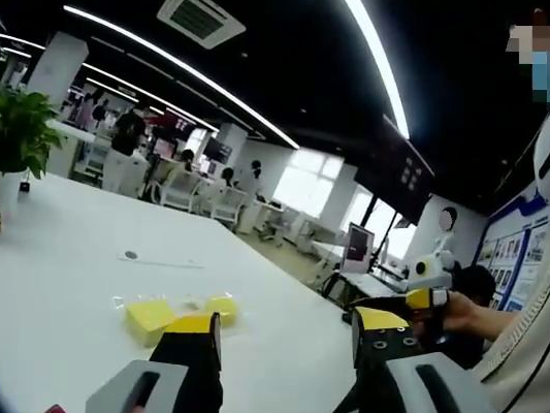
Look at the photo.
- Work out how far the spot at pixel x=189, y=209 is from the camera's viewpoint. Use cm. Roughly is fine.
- 296 centimeters
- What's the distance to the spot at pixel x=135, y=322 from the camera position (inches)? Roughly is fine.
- 11 inches
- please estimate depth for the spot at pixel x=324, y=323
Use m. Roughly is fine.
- 0.63 meters
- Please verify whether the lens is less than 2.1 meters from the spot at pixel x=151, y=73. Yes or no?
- no
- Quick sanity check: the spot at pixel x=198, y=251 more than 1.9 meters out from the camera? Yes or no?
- no
